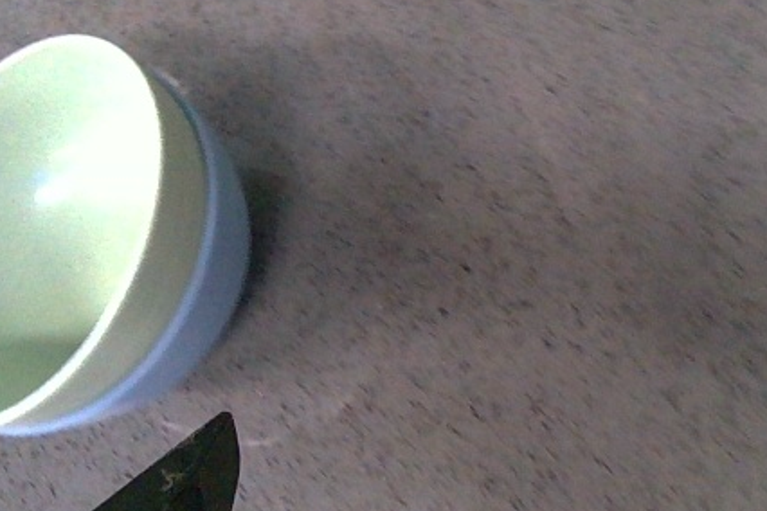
From the tips of the fingers, how far is it to the green bowl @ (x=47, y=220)?
Answer: approx. 26.2 centimetres
